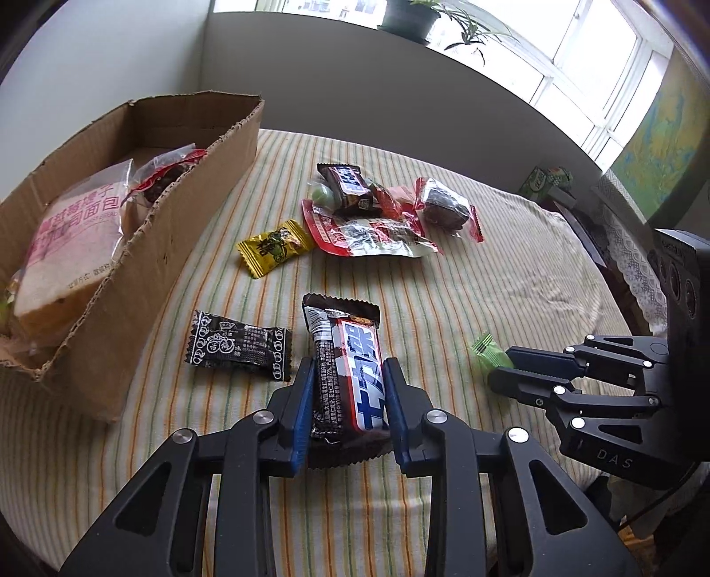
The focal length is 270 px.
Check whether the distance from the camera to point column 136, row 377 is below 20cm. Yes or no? yes
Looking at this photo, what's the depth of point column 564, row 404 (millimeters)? 95mm
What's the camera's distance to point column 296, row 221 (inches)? 7.2in
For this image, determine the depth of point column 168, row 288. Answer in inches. 5.0in
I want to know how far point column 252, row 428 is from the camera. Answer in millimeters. 72mm
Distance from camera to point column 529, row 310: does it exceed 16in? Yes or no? no
